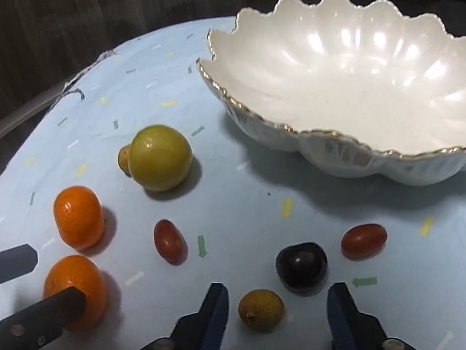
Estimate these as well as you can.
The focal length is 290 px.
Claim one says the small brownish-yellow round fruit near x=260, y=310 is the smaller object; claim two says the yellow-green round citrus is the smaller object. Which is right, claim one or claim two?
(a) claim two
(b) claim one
(b)
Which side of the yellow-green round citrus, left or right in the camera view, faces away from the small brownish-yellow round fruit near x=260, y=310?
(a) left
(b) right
(a)
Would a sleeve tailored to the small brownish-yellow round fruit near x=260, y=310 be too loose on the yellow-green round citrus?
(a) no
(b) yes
(a)
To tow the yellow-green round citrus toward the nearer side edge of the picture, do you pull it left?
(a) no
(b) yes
(b)
